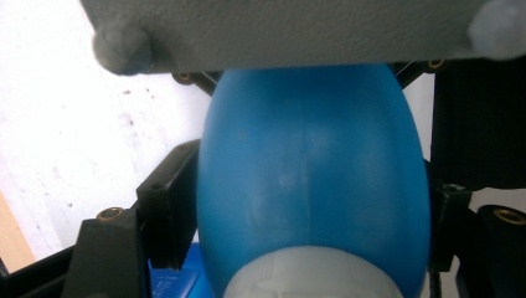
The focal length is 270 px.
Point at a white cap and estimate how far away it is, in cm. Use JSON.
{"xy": [302, 271], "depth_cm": 5.4}
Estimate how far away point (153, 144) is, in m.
0.29
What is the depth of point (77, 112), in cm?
28.8
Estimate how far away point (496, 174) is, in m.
0.34
